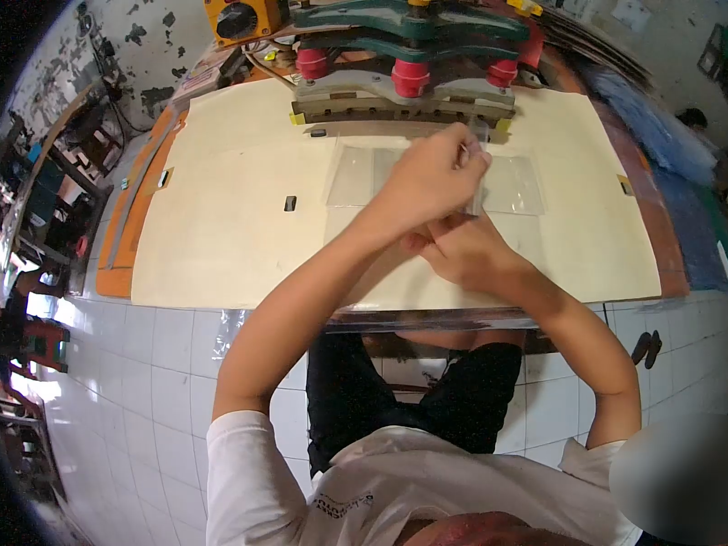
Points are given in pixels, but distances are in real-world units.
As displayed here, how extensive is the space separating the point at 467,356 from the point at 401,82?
559mm

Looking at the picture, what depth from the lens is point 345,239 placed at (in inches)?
9.14

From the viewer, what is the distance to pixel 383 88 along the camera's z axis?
271 mm

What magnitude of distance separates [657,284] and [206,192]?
0.776 m

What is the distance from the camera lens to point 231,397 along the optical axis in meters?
0.249

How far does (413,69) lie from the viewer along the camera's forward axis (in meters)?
0.227

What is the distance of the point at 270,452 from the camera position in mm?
213

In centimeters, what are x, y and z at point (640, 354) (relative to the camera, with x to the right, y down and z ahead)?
(155.5, 46.7, 97.2)

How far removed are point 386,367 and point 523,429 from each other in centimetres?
72.8

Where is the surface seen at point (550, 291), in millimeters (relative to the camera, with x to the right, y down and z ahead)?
(205, 19, 263)

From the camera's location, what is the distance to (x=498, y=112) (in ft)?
0.957

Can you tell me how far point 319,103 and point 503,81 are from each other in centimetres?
23.0

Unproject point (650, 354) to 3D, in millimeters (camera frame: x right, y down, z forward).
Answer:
(1688, 486, 966)

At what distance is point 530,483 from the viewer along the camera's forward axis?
203mm

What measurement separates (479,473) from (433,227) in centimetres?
32.1

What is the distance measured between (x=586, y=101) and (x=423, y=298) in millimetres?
591

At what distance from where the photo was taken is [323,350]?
2.020ft

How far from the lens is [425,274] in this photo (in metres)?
0.327
